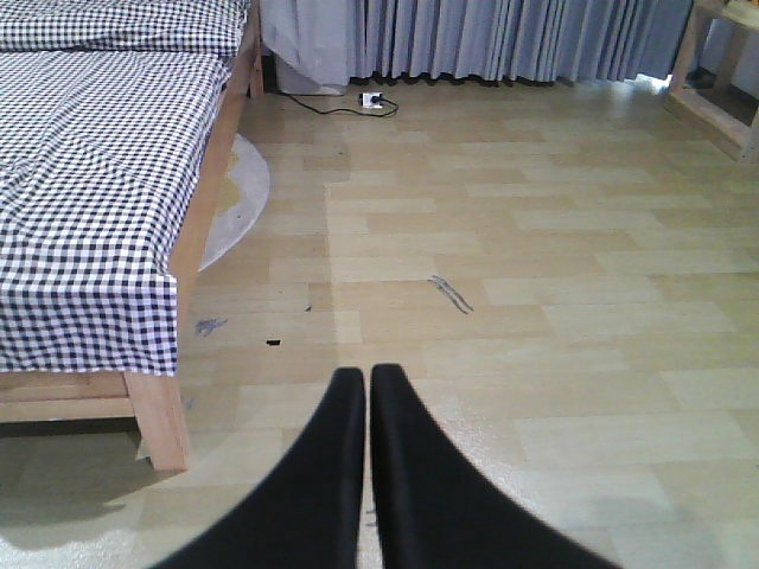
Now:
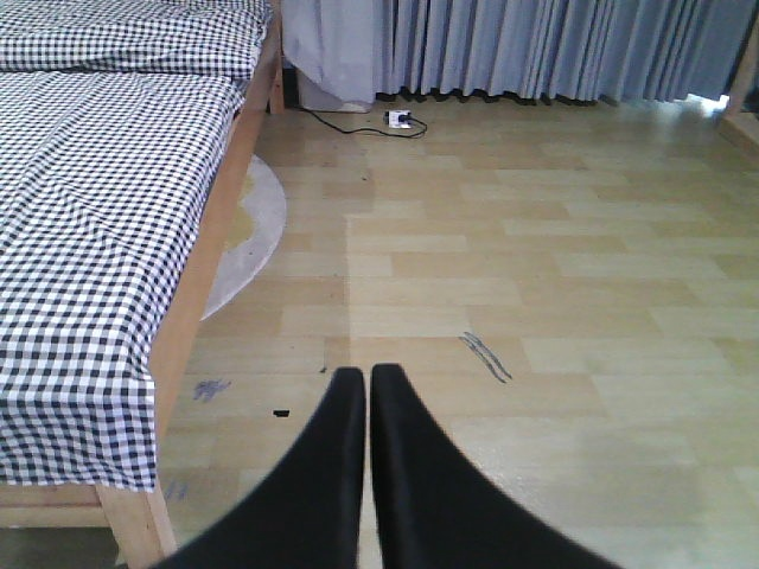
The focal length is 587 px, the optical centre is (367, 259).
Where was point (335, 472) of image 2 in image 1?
on the gripper
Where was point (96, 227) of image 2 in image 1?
[115, 168]
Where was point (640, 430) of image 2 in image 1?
[582, 347]
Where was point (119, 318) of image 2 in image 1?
[143, 231]
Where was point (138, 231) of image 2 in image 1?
[150, 171]
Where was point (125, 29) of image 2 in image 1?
[120, 11]
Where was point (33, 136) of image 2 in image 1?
[47, 102]
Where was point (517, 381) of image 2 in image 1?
[477, 312]
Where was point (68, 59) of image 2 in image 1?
[69, 40]
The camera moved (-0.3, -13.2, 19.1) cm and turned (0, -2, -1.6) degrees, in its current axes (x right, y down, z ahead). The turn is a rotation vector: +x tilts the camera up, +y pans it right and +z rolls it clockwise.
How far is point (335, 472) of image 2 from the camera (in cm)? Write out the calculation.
Same point in image 1: it moves with the camera, so can't triangulate
Estimated depth ≈ 7.9 cm
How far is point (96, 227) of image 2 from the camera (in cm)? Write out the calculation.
Same point in image 1: (115, 168)
Lens distortion: small
Without the rotation = (115, 168) rotated by (0, 2, 1.6) degrees = (141, 163)
Parallax in y = 163 - 227 = -64 px
Pixels from centre = 163 - 259 = -96 px
Depth = (focal length · move down - pixels from centre · move ahead) / parallax = (587 · (-13.2) - (-96) · 19.1) / (-64) = (-7748.4 - (-1833.6)) / (-64) = -5914.8 / (-64) = 92.4 cm
